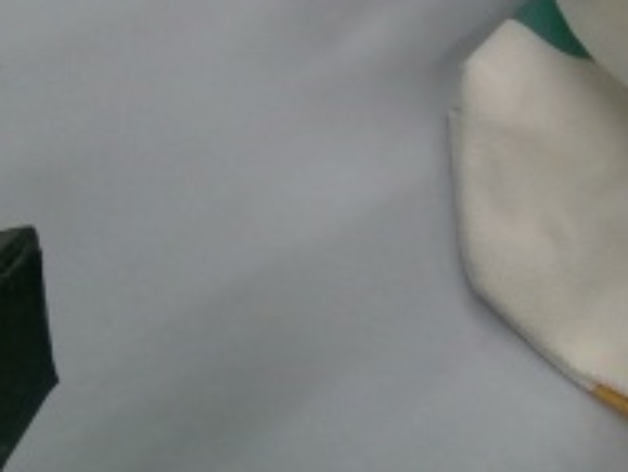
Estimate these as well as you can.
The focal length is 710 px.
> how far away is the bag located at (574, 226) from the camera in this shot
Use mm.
159 mm
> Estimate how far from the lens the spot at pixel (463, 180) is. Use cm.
16.2 cm
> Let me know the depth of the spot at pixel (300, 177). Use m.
0.165 m
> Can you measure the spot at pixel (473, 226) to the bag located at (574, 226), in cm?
2.2 cm
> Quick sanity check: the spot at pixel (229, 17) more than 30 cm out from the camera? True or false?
False
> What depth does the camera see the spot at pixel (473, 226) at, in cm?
15.9 cm
